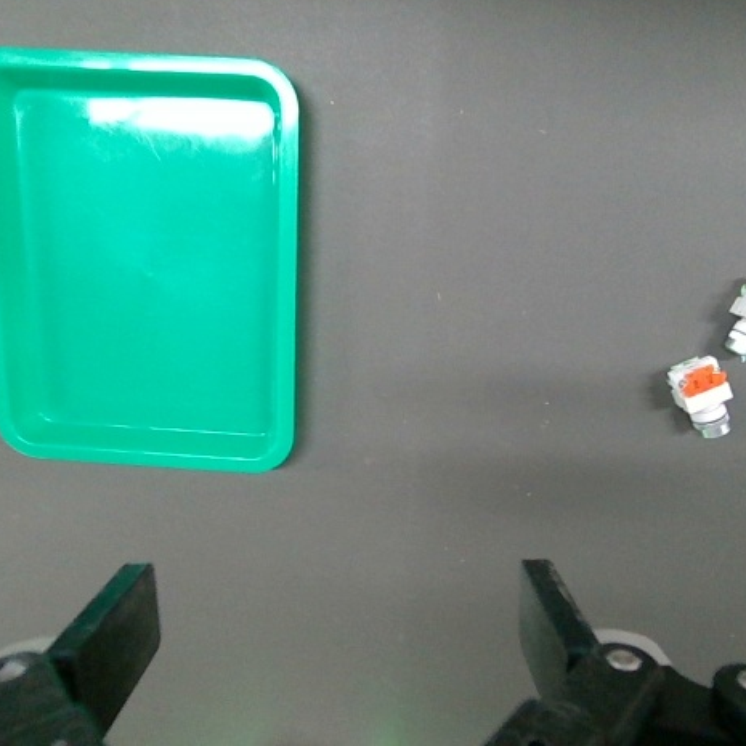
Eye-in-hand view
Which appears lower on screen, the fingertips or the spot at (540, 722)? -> The spot at (540, 722).
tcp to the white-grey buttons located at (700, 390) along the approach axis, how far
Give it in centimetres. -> 34.0 centimetres.
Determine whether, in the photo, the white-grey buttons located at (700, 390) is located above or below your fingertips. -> Above.
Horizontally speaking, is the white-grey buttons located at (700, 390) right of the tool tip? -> Yes.
